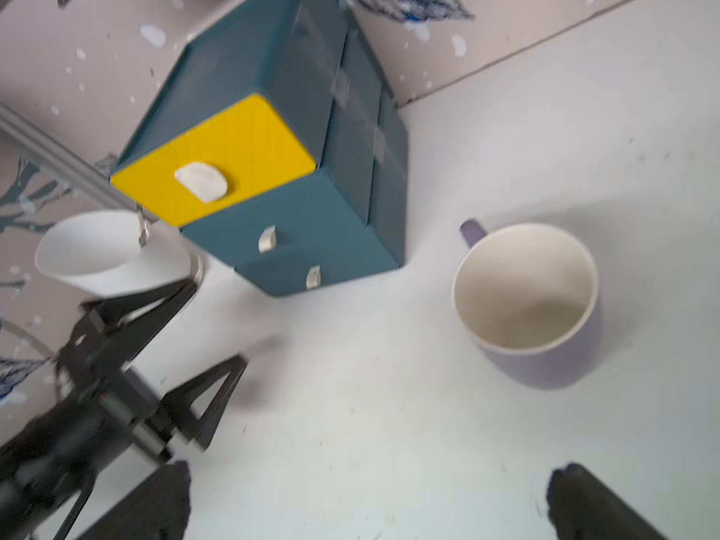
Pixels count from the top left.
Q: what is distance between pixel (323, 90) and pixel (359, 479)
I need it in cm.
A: 31.4 cm
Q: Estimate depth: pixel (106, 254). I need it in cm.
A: 57.9 cm
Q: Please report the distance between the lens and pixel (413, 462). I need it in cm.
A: 31.0 cm
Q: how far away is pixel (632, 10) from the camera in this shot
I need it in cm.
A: 42.1 cm
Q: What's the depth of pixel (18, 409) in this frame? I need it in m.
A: 0.641 m
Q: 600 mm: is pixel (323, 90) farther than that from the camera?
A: no
